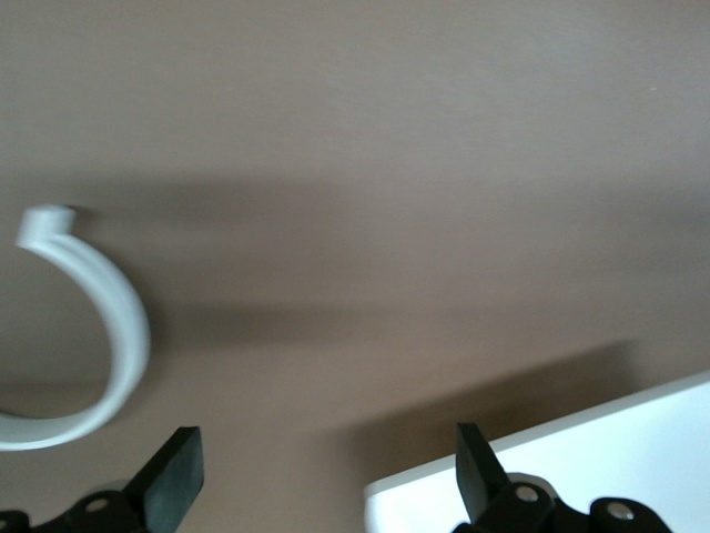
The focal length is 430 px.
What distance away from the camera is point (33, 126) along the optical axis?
0.267 metres

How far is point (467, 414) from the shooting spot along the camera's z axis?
356 millimetres

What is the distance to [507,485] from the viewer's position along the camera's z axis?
4.26 inches

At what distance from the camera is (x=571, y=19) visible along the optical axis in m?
0.282

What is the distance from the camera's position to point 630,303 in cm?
34.2

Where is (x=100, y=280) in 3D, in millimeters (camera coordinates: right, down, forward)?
(-171, 6, 282)

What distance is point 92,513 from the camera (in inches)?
3.94

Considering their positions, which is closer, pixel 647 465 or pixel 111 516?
pixel 111 516

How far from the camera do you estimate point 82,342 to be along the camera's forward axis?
0.308 metres

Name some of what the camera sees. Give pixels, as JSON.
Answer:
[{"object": "white curved ring", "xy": [112, 334]}]

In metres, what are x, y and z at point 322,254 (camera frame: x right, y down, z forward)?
(-0.026, -0.012, 0.308)

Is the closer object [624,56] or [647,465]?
[624,56]

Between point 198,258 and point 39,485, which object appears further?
point 39,485

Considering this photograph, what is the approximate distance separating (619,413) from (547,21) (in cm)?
27.7

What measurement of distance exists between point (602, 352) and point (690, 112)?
7.47 inches

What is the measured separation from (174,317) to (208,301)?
27 millimetres

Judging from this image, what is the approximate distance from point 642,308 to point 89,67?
432 mm

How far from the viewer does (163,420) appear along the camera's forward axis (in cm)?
33.1
